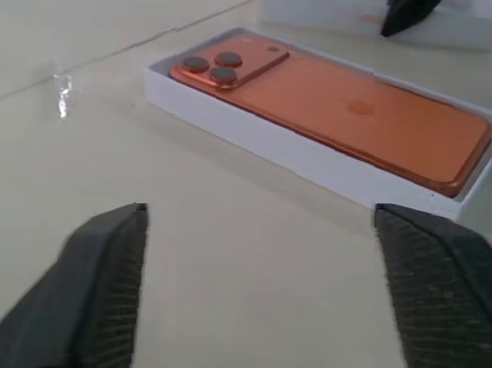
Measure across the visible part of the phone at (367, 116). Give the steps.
True size ≈ 16.7 cm
Opposite edges: (204, 48), (477, 162)
Size in pixels = √((477 - 204)² + (162 - 48)²) = 296 px
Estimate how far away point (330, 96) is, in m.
0.264
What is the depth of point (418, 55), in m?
0.356
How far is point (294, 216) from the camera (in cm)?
21.3
